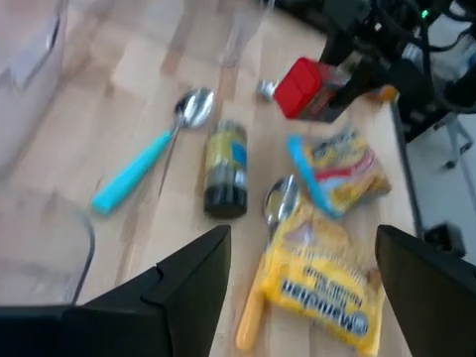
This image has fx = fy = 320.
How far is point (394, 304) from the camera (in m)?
0.09
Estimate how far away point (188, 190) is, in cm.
33.9
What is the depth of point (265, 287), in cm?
29.8
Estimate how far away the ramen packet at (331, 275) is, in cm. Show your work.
Physical span: about 13.3 cm
Edges: (272, 241), (381, 303)
Span in the image = sqrt((381 - 272)^2 + (303 - 241)^2) = 125 px
Distance = focal length * physical span / span in the image = 320 * 13.3 / 125 = 34.0 cm
